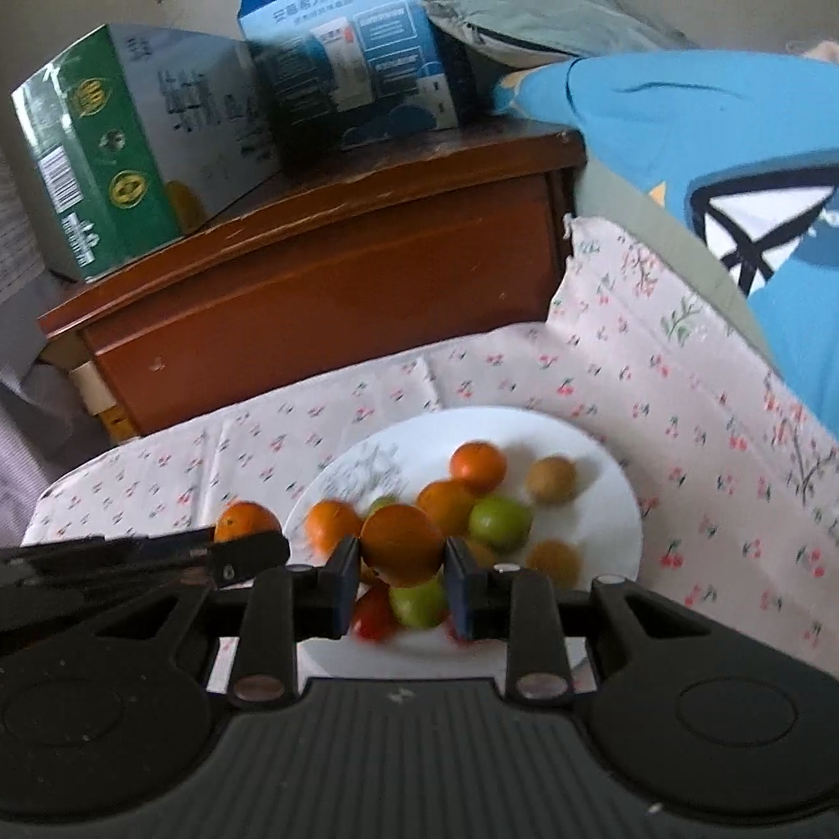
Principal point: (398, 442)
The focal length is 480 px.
How is the kiwi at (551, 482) positioned relative to the camera? Give its x, y, z in centimetres, where the axes are x right, y down, z forward.
(8.4, 2.7, 25.5)
